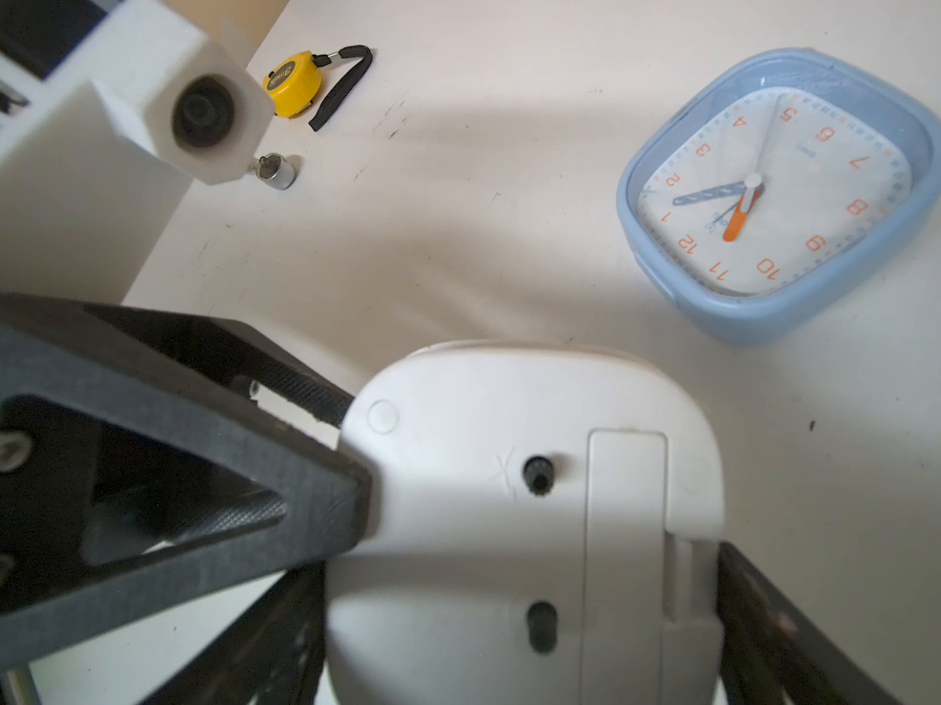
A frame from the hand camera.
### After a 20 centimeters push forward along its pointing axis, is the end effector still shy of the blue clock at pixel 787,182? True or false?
false

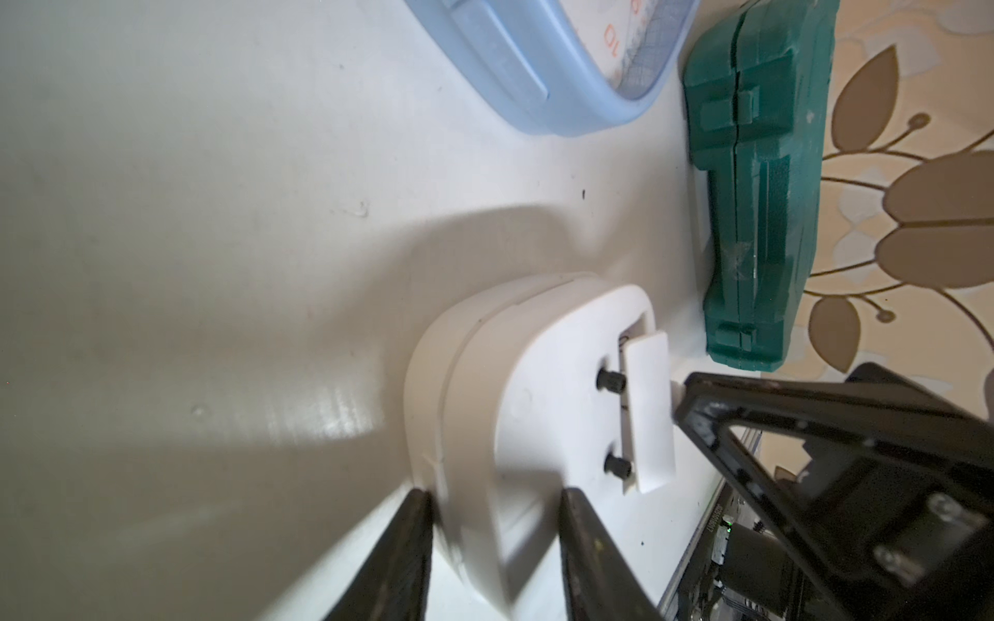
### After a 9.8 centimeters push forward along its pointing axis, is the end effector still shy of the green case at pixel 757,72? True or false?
true

